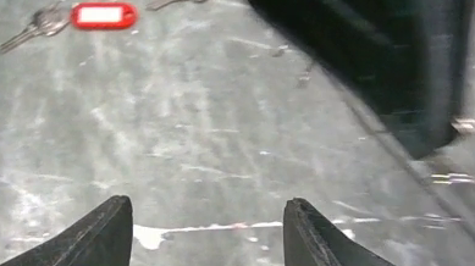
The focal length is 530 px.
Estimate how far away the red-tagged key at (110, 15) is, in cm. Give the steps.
Real span ~ 4.8 cm
Endpoints: (71, 15), (136, 15)
Span in the image = 136 - 71 = 65 px
Distance = focal length * real span / span in the image = 530 * 4.8 / 65 = 39.1 cm
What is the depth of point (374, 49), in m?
0.151
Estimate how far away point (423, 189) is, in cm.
35.0
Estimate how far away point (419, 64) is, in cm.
14.4
